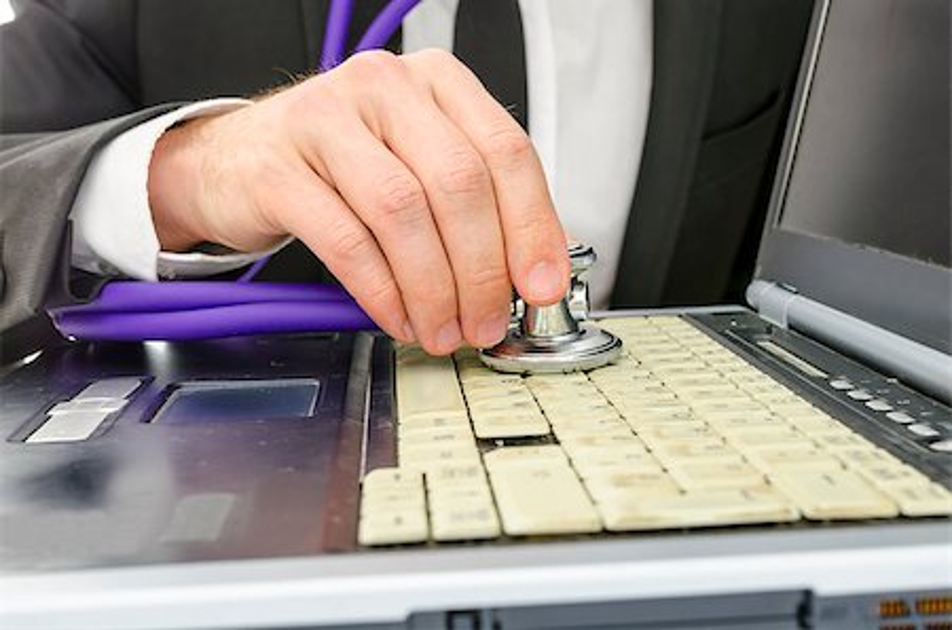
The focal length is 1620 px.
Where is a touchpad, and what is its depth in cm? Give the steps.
Pixel: (240, 400)
Opposite edges: (159, 409), (316, 396)
Size in pixels = √((316 - 159)² + (409 - 396)²) = 158 px
Physical size ≈ 4.4 cm
Depth = focal length × physical size / size in pixels = 1620 × 4.4 / 158 = 45.1 cm
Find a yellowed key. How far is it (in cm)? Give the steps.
Pixel: (697, 510)
Opposite edges: (601, 514), (792, 506)
Size in pixels = √((792 - 601)² + (514 - 506)²) = 191 px
Physical size ≈ 4.0 cm
Depth = focal length × physical size / size in pixels = 1620 × 4.0 / 191 = 33.9 cm
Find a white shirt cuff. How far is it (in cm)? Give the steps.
Pixel: (130, 212)
Opposite edges: (125, 273), (155, 119)
Size in pixels = √((155 - 125)² + (273 - 119)²) = 157 px
Physical size ≈ 5.1 cm
Depth = focal length × physical size / size in pixels = 1620 × 5.1 / 157 = 52.6 cm
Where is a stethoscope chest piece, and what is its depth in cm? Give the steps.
Pixel: (555, 332)
Opposite edges: (500, 371), (593, 263)
Size in pixels = √((593 - 500)² + (371 - 263)²) = 143 px
Physical size ≈ 4.1 cm
Depth = focal length × physical size / size in pixels = 1620 × 4.1 / 143 = 46.4 cm
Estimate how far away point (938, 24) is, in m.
0.471
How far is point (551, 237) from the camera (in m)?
0.449
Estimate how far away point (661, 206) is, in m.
0.653
